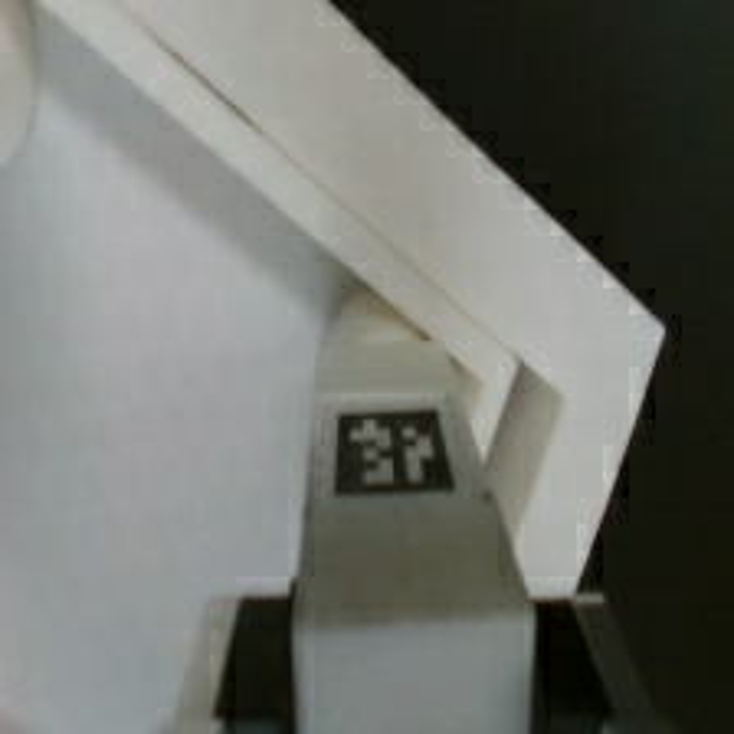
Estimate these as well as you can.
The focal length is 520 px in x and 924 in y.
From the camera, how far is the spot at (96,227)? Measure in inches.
5.7 in

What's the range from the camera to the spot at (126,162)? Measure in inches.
5.7 in

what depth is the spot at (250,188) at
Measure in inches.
5.8 in

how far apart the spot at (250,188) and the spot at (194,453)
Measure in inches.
1.9 in

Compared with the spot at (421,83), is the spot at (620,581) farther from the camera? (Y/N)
Y

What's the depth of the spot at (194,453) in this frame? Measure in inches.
6.3 in

